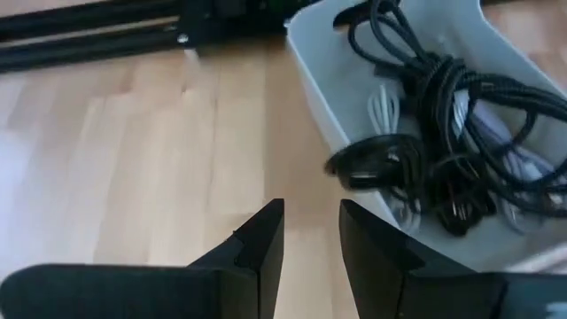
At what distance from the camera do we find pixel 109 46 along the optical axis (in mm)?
318

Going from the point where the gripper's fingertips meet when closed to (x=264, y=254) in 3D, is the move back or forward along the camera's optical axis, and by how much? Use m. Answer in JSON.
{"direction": "back", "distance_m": 0.045}

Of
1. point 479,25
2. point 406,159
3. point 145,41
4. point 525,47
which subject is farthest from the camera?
point 145,41

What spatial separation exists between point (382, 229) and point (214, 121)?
0.704ft

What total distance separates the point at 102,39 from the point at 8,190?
18.2cm

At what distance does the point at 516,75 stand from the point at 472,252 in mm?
124

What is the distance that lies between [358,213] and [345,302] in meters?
0.128

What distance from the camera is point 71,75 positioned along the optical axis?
318 millimetres

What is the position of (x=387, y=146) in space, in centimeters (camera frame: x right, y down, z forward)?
(6.3, -1.0, 17.8)

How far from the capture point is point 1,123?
0.306 meters

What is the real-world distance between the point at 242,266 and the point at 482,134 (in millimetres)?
200

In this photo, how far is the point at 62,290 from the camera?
0.116ft

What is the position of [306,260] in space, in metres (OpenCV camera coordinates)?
(0.014, 0.070, 0.204)

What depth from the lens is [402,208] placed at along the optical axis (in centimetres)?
19.7

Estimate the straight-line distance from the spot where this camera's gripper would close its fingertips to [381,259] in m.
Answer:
0.043

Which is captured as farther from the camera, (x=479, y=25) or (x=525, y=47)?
(x=525, y=47)

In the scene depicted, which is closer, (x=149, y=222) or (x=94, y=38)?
(x=149, y=222)

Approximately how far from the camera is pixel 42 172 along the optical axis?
0.272 meters

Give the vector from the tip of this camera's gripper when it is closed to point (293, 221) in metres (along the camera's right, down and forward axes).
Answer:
(-0.004, 0.026, 0.107)

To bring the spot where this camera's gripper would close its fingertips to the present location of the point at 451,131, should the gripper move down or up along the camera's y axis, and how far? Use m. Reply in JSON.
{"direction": "up", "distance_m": 0.040}

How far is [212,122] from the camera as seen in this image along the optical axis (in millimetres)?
263

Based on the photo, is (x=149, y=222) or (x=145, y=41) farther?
(x=145, y=41)

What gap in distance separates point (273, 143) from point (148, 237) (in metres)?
0.127

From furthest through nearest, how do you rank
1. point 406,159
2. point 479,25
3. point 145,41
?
point 145,41 → point 479,25 → point 406,159

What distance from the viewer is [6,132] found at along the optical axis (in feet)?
0.983

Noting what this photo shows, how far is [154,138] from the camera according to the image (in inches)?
10.51

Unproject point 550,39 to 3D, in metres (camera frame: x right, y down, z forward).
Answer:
(0.225, -0.105, 0.242)
